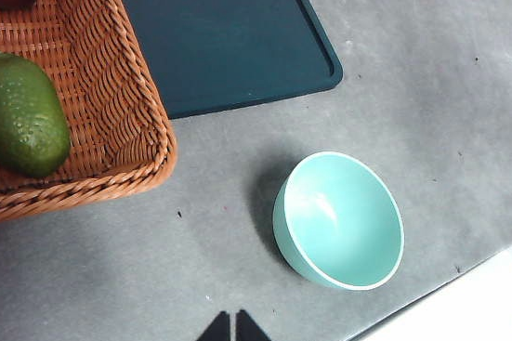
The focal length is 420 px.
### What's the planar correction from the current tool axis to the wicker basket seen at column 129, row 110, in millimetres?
Move the gripper 77 mm to the left and 39 mm up.

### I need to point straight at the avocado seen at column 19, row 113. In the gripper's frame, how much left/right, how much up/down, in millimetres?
The in-plane displacement from the gripper axis to the avocado seen at column 19, row 113 amounts to 130 mm to the left and 42 mm up.

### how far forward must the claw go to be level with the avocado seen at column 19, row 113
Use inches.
Something like 6.2 in.

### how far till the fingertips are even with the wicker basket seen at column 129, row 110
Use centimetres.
21.4 cm along the approach axis.

